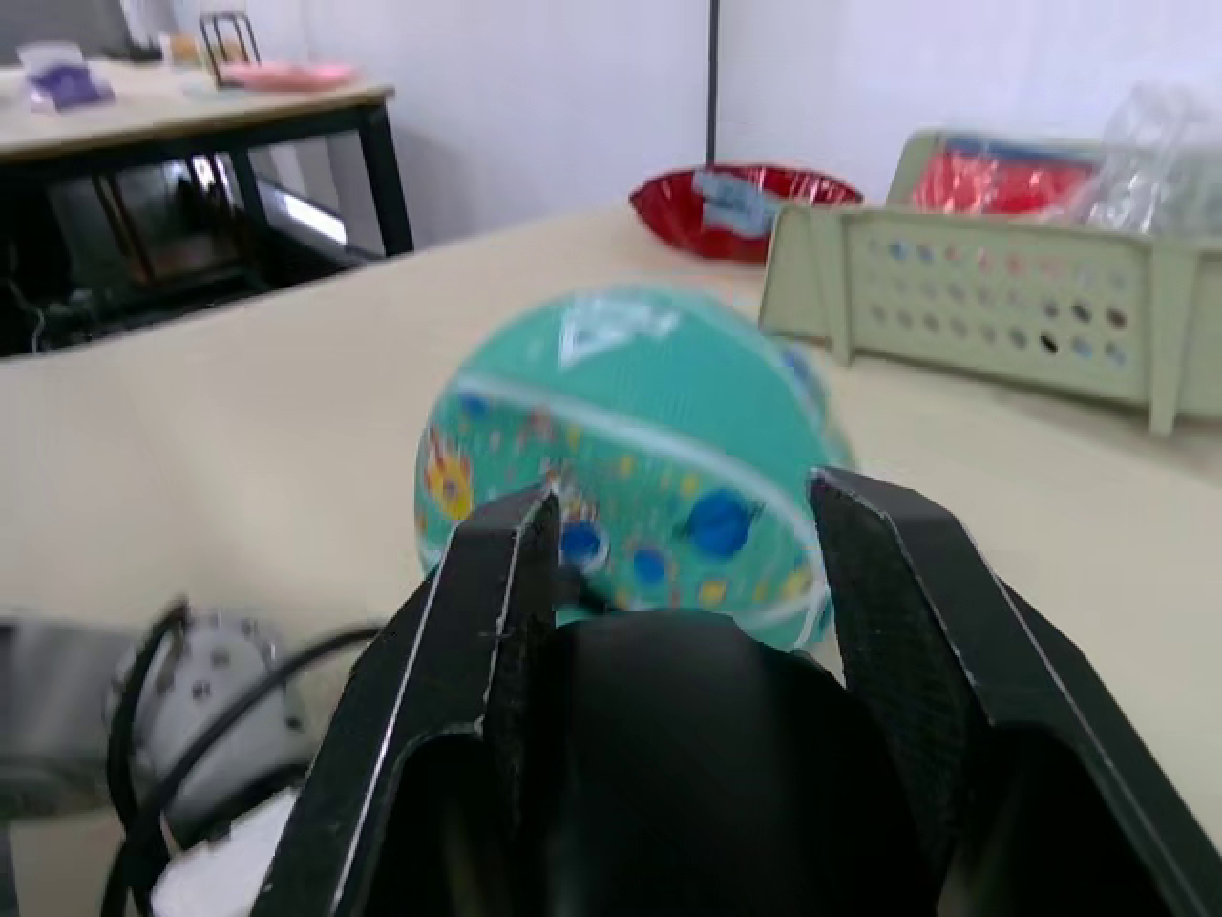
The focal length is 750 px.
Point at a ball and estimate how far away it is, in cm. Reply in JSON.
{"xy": [676, 428], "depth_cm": 22.9}
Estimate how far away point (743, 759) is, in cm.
6.6
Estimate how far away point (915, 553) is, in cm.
7.0
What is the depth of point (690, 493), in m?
0.225
